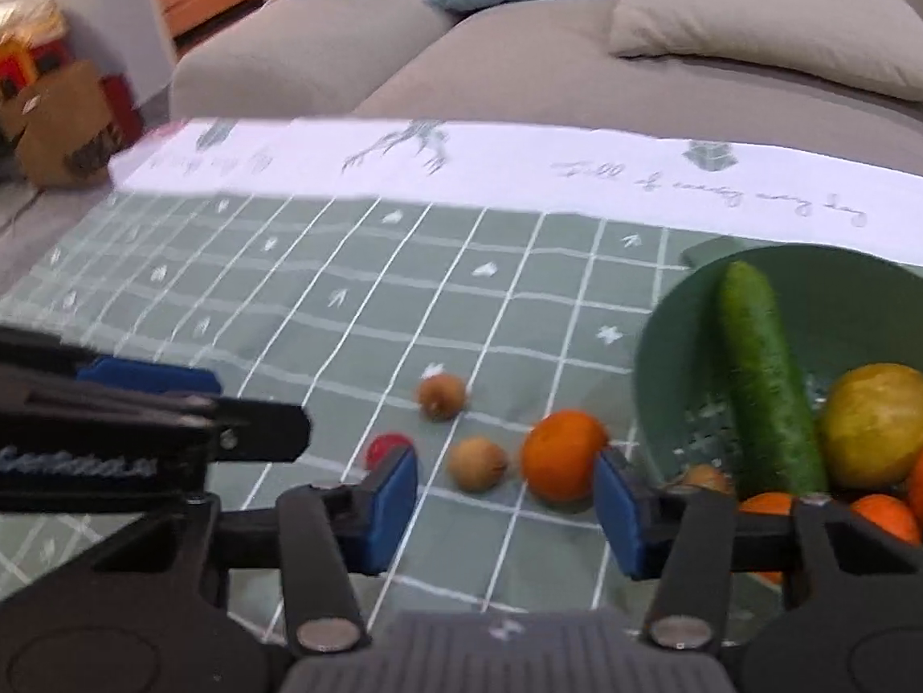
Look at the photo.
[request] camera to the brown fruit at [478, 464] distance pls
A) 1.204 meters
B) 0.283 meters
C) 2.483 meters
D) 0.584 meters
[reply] B)
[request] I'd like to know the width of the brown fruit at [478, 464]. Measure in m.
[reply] 0.030 meters
